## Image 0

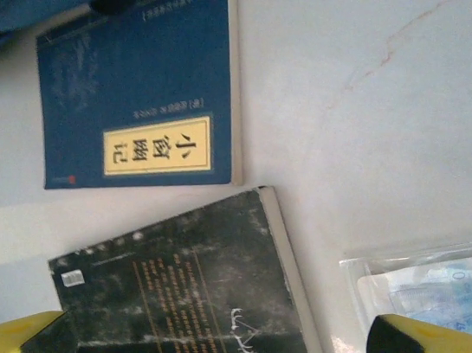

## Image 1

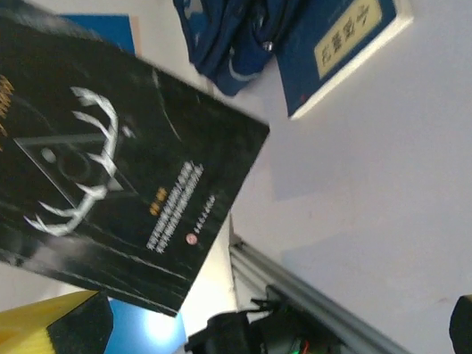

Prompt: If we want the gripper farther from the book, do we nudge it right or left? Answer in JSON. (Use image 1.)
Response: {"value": "left"}

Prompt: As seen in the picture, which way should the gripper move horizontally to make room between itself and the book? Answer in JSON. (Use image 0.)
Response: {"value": "right"}

